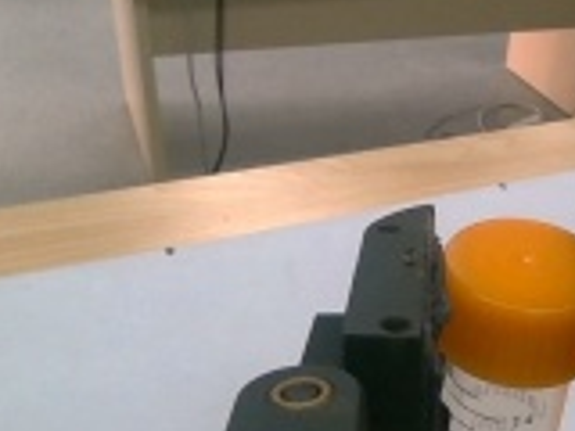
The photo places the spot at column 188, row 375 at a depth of 33.4 cm.
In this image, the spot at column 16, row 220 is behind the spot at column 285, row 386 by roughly 40.0 cm.
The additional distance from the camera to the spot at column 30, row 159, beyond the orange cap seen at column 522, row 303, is 185.8 cm.
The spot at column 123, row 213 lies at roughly 47.6 cm from the camera.
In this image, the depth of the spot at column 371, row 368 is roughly 7.8 cm.
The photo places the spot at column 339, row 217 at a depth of 43.7 cm.
